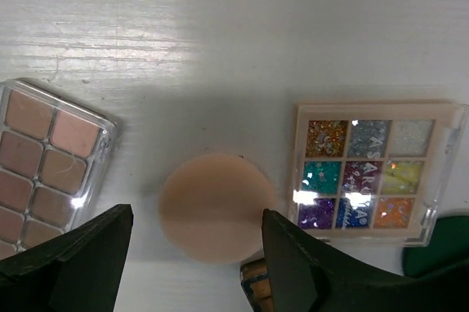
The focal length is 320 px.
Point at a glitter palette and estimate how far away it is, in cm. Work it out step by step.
Location: (372, 165)
Opposite edges: (292, 168), (447, 174)
Size in pixels = √((447 - 292)² + (174 - 168)²) = 155 px
Real size ≈ 7.4 cm
Depth = focal length × real size / size in pixels = 320 × 7.4 / 155 = 15.3 cm
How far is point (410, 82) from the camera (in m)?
0.139
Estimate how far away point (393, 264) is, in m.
0.176
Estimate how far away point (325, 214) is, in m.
0.160
